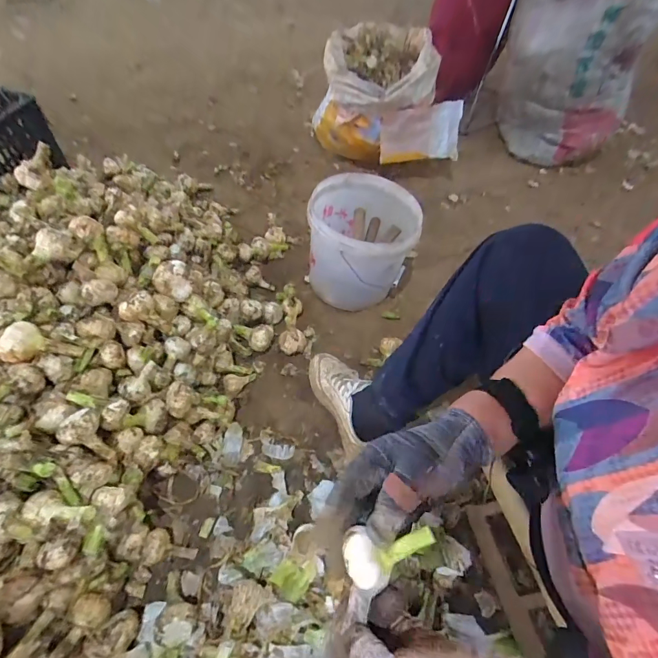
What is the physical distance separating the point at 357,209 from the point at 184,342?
19.88 inches

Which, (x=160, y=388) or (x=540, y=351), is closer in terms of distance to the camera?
(x=540, y=351)

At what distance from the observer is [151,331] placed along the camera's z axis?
0.706 m

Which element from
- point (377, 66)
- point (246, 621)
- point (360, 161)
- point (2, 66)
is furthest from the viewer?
point (2, 66)

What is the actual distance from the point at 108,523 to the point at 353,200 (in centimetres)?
77.4

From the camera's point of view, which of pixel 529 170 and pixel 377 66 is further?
pixel 529 170

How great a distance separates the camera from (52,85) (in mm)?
1342

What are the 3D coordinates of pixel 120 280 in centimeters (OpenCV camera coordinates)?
(-39.4, -9.1, 71.7)

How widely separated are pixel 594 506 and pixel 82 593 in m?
0.635

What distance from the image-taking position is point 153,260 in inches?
29.80

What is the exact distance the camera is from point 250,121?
1315 millimetres

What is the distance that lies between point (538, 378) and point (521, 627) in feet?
1.420

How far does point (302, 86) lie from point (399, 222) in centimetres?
92.4

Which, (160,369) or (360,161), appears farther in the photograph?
(360,161)

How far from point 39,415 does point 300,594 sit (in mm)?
454

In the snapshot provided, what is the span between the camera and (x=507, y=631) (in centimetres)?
54.9

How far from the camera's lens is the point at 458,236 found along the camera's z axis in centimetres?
109.6

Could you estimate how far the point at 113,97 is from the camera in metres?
1.356

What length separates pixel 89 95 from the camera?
135.2cm

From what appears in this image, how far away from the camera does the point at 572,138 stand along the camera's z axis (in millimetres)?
1224

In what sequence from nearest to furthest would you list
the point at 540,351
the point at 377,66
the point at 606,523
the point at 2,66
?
1. the point at 606,523
2. the point at 540,351
3. the point at 377,66
4. the point at 2,66

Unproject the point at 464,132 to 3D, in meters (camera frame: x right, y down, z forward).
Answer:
(0.459, -0.665, 1.287)

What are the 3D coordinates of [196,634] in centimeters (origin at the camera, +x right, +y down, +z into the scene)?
(-18.4, 42.2, 52.4)
